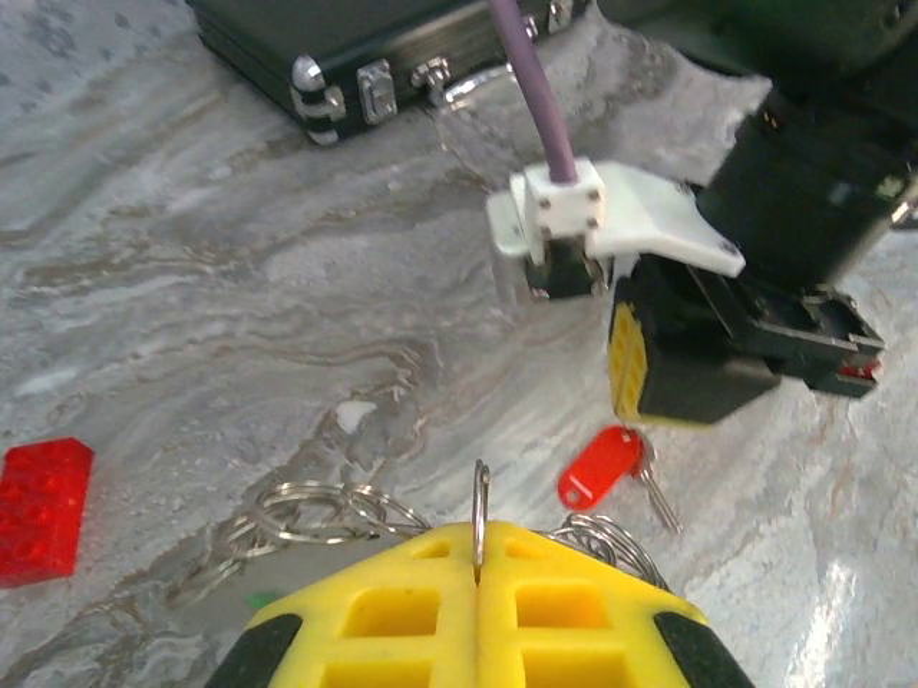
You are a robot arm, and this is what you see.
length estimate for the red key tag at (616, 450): 2.0 inches
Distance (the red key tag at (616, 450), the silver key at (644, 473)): 0.8 inches
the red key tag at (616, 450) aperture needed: 0.9 inches
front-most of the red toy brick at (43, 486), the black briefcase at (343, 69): The red toy brick
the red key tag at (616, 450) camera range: 11.0 inches
